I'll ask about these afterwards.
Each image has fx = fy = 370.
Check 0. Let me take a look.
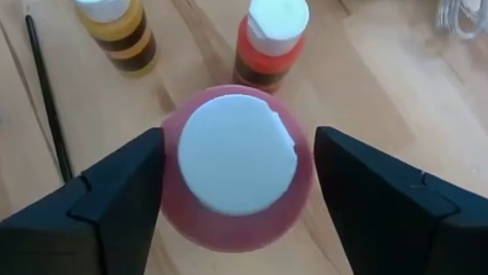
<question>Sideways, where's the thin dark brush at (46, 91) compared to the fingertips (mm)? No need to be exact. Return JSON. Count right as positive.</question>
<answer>{"right_mm": -126}</answer>
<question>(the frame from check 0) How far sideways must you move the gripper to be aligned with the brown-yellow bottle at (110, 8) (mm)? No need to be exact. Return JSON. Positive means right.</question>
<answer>{"right_mm": -59}</answer>
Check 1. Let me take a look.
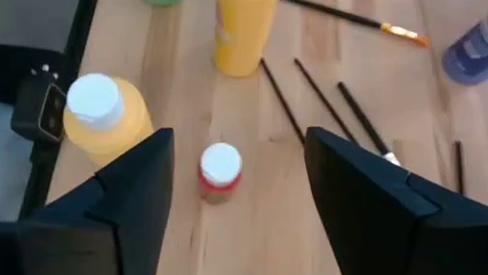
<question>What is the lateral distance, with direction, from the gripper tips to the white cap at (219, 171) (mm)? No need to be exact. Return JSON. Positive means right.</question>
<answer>{"right_mm": -6}</answer>
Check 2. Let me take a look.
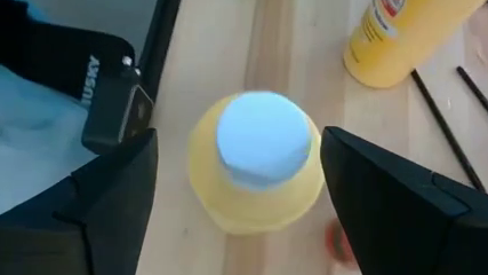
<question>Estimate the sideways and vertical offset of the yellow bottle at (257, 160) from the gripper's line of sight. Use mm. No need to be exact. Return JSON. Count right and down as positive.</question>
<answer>{"right_mm": 2, "down_mm": 1}</answer>
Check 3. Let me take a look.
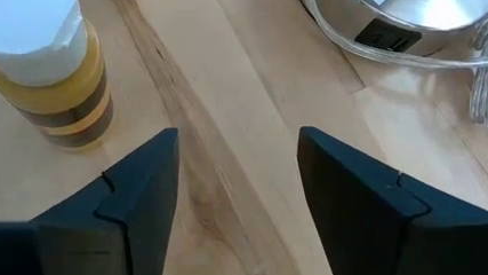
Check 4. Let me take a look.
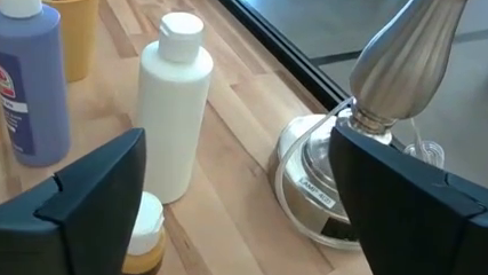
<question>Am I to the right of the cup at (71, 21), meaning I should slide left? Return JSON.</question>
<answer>{"answer": true}</answer>
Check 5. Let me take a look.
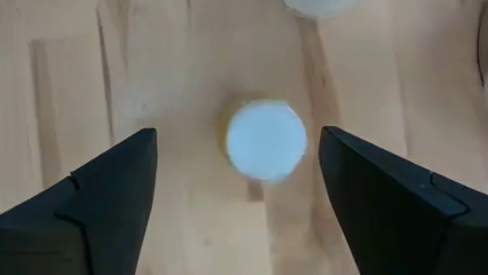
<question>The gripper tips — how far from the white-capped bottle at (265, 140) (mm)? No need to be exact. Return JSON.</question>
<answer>{"answer_mm": 16}</answer>
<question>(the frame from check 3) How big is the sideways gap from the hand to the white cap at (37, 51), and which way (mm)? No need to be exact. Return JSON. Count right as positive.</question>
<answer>{"right_mm": -51}</answer>
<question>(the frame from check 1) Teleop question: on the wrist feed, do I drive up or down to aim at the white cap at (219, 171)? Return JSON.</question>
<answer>{"answer": "down"}</answer>
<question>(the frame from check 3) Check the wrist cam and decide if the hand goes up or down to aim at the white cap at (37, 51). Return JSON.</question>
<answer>{"answer": "up"}</answer>
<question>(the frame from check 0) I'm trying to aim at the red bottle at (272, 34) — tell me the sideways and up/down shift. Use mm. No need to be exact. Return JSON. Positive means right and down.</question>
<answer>{"right_mm": 15, "down_mm": -19}</answer>
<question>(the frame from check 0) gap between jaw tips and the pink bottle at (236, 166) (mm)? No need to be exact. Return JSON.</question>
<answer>{"answer_mm": 15}</answer>
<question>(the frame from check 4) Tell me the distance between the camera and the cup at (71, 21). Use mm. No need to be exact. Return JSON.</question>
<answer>{"answer_mm": 365}</answer>
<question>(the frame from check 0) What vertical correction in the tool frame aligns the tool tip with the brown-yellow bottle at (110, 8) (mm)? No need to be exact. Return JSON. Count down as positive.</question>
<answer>{"down_mm": -27}</answer>
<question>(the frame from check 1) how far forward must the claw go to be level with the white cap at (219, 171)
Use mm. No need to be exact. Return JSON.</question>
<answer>{"answer_mm": 116}</answer>
